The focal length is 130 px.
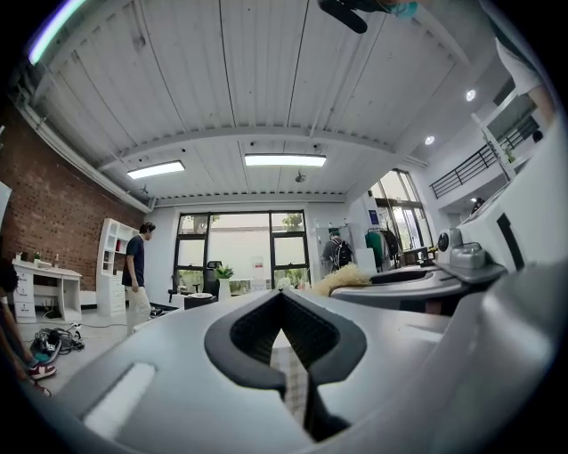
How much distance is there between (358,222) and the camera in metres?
3.566

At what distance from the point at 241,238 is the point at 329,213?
2484 mm

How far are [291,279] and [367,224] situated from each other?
2704mm

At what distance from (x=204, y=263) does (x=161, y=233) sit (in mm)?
1480

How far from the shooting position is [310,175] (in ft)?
9.274

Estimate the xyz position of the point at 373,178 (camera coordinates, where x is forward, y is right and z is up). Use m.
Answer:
(2.596, 2.005, 1.076)

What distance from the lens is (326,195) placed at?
363.4 centimetres

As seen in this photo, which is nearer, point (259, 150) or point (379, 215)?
point (259, 150)

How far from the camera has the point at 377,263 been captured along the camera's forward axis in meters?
2.928

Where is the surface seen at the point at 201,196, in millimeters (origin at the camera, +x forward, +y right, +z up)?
(3155, -2173, 810)

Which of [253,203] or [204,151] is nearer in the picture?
[204,151]

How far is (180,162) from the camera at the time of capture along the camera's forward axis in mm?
1566

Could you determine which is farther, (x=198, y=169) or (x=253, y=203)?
(x=253, y=203)

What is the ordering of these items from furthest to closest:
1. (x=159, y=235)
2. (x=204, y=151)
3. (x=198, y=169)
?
(x=159, y=235) → (x=198, y=169) → (x=204, y=151)

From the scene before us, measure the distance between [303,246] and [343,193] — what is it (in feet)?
6.361

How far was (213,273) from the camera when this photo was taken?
2.581 metres

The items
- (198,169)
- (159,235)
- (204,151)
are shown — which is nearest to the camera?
(204,151)

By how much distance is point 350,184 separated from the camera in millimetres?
3235

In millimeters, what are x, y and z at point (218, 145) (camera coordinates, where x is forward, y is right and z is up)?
(1803, -1036, 1300)

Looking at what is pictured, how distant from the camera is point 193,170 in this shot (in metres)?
2.237

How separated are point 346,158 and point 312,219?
1.714 m

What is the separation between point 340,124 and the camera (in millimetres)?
1601

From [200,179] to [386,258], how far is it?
4845 mm
